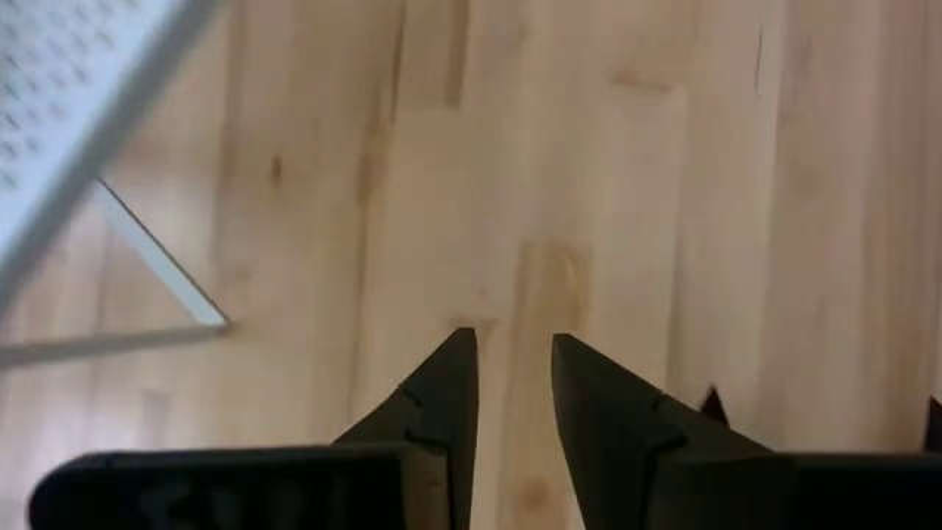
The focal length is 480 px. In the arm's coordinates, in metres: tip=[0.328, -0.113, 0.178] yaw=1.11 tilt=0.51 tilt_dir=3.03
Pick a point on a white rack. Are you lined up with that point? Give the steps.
White rack: at (90, 50)
Spot straight below the gripper: (549, 338)
Error right in the picture ≈ -0.162 m
Error up in the picture ≈ 0.109 m
Picture right, in the arm's axes = (cos(yaw), sin(yaw)) = (cos(1.11), sin(1.11)) = (0.445, 0.896)
Picture up, in the arm's axes = (-sin(yaw), cos(yaw)) = (-0.896, 0.445)
Move = error right × picture right + error up × picture up = -0.162 × (0.445, 0.896) + 0.109 × (-0.896, 0.445) = (-0.170, -0.097) m
New position = tip + move = (0.328, -0.113) + (-0.170, -0.097) = (0.158, -0.210) m
Distance to move = √((-0.170)² + (-0.097)²) = 0.196 m
Lined up (within 0.02 m)? 0.196 ≥ 0.02, so no
